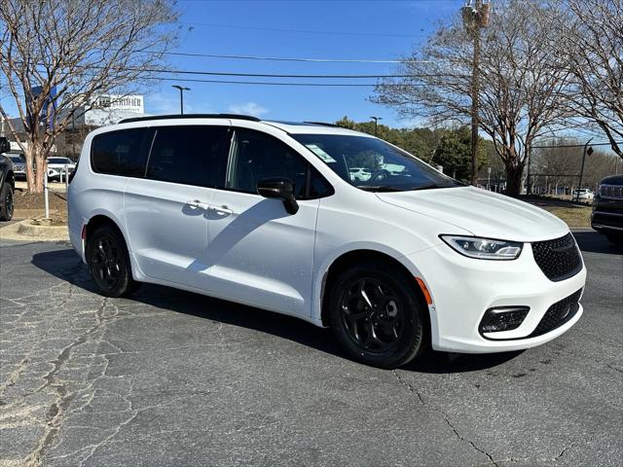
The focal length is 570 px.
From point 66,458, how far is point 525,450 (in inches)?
92.8

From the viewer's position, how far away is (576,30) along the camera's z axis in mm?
15016

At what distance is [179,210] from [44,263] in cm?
390

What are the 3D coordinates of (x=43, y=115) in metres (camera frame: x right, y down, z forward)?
(-7.90, -3.49, 16.77)

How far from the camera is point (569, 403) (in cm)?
359

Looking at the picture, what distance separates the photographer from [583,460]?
9.53ft

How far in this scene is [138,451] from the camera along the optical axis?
293 cm

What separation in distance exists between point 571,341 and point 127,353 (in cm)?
364

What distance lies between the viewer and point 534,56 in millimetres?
17312

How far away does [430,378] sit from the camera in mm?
3914

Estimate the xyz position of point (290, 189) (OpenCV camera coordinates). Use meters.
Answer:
(-0.15, -0.33, 4.18)

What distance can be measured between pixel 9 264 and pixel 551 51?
48.2 feet

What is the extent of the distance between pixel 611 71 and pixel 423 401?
14.3 m

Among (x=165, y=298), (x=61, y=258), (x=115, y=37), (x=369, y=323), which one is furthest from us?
(x=115, y=37)

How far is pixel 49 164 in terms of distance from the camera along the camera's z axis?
111 feet

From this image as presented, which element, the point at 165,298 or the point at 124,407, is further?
the point at 165,298

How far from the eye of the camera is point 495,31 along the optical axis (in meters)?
17.9

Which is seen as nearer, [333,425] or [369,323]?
[333,425]

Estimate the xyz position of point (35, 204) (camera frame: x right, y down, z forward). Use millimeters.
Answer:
(-7831, -815, 16141)

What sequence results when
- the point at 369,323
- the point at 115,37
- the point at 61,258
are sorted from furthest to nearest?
the point at 115,37, the point at 61,258, the point at 369,323

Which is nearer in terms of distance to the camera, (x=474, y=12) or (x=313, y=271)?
(x=313, y=271)

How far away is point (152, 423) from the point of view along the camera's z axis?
3.23 metres

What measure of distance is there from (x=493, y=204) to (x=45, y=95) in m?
14.8
